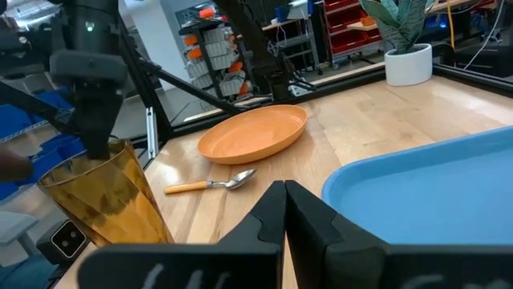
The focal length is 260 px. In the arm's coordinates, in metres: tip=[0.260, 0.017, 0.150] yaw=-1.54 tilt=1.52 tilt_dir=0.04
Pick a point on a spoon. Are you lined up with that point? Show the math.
Spoon: pixel (212, 185)
Where the gripper would land if lowered vertically: below the picture
Gap right in the picture ≈ -0.134 m
Gap up in the picture ≈ 0.284 m
Picture right, in the arm's axes = (cos(yaw), sin(yaw)) = (cos(-1.54), sin(-1.54)) = (0.031, -1.000)
Picture up, in the arm's axes = (-sin(yaw), cos(yaw)) = (1.000, 0.031)
Move = gap right · picture right + gap up · picture up = -0.134 · (0.031, -1.000) + 0.284 · (1.000, 0.031) = (0.280, 0.143) m
Goal = tip + move = (0.260, 0.017) + (0.280, 0.143) = (0.540, 0.160) m
Length of the move = √(0.280² + 0.143²) = 0.314 m
Lined up (within 0.02 m)? 0.314 ≥ 0.02, so no
